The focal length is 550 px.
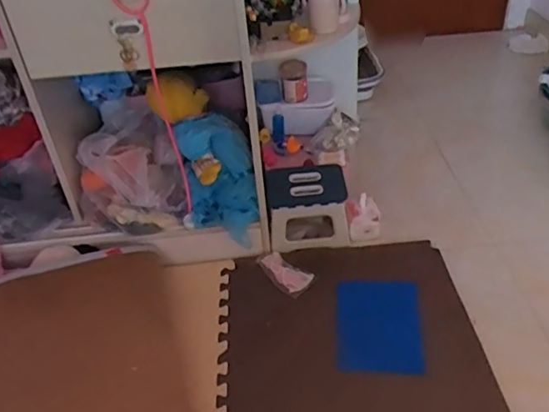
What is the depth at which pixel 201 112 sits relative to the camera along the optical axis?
4.869 feet

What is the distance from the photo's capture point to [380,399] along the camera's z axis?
1.206 m

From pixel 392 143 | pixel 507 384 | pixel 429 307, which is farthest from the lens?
pixel 392 143

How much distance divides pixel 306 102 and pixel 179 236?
0.572 metres

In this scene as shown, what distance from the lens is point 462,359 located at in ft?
4.068

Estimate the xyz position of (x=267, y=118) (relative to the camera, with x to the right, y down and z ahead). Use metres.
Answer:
(-0.022, -0.262, 1.639)

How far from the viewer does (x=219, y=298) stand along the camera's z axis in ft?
4.679

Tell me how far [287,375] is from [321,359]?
8.8 cm

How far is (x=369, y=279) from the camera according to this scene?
1.451m

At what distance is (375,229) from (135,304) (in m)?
0.696

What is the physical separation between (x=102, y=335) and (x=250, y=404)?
355mm

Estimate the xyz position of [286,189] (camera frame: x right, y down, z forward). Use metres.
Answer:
(0.033, -0.045, 1.507)

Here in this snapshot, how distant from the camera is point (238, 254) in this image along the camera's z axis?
1.530 m

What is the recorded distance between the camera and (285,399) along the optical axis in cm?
122.2

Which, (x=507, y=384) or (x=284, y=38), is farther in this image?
(x=284, y=38)

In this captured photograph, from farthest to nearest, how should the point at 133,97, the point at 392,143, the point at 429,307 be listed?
the point at 392,143, the point at 133,97, the point at 429,307

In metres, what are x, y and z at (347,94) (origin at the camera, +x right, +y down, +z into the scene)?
(0.238, -0.361, 1.768)

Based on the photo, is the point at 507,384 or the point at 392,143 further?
the point at 392,143

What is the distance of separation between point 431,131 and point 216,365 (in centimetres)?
136.6

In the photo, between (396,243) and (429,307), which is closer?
(429,307)

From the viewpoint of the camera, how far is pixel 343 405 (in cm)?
120.2

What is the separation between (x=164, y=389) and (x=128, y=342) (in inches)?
5.53

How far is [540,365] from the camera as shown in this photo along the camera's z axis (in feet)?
4.137
